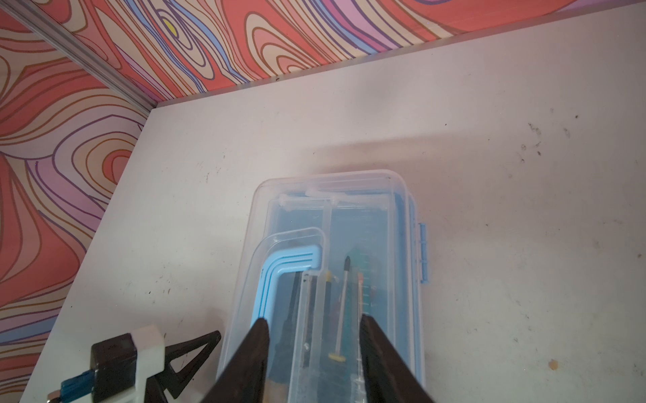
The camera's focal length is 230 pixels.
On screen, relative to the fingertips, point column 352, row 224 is higher.
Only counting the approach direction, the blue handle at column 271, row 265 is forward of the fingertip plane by 8 cm.
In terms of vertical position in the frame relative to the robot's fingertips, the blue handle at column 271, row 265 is further up.
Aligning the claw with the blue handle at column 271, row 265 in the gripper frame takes 3 cm left and 4 cm down.
